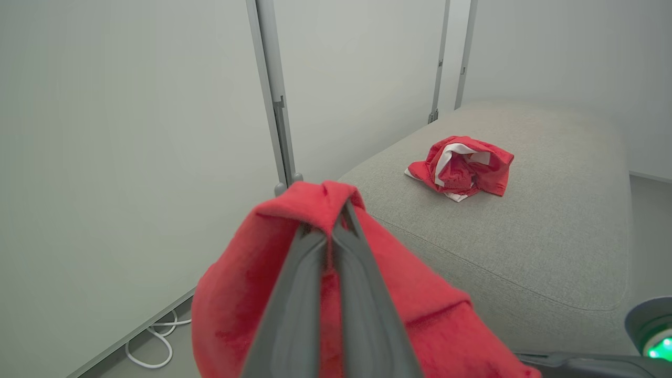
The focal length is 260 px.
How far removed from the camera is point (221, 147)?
25.24 inches

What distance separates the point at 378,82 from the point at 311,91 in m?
0.381

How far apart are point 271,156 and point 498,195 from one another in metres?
0.590

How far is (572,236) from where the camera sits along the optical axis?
1.260 feet

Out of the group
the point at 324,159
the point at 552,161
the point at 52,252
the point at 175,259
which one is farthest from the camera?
the point at 324,159

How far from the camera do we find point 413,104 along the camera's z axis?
1.351 metres

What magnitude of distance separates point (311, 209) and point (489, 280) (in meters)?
0.390

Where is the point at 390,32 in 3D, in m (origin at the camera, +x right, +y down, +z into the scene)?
(0.216, -0.597, 1.013)

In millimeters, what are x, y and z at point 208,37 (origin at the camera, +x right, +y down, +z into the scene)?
(-279, -316, 548)

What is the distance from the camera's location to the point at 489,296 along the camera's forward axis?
1.200 ft

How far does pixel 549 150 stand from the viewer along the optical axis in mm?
610

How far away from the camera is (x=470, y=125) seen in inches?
31.64

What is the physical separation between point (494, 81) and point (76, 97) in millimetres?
1548

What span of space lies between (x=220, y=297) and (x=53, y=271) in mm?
613

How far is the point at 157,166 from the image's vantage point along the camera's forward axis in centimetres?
54.1

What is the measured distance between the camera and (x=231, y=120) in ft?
2.110

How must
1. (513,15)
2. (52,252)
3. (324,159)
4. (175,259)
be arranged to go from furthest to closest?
(513,15), (324,159), (175,259), (52,252)

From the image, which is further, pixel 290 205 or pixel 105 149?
pixel 105 149

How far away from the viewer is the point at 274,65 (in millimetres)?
688

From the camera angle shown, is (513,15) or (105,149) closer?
(105,149)

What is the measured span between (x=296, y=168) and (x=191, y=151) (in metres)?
0.348

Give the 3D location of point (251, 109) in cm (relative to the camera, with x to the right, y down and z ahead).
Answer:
(-22.6, -19.2, 67.6)

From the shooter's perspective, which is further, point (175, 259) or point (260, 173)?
point (260, 173)
